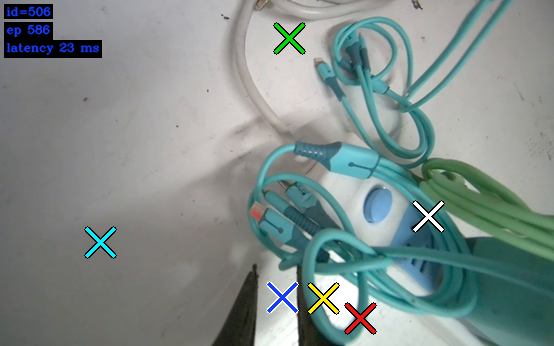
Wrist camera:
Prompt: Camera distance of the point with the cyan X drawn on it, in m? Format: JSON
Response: {"result_m": 0.098}

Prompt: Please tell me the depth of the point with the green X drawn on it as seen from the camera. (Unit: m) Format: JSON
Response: {"result_m": 0.145}

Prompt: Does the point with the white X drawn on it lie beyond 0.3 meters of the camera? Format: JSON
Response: {"result": false}

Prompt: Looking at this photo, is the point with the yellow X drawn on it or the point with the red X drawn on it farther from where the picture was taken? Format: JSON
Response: {"result": "point with the yellow X drawn on it"}

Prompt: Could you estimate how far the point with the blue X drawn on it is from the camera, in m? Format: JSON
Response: {"result_m": 0.115}

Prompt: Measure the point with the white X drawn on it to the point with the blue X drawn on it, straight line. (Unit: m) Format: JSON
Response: {"result_m": 0.091}

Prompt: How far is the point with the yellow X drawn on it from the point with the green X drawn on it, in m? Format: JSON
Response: {"result_m": 0.170}

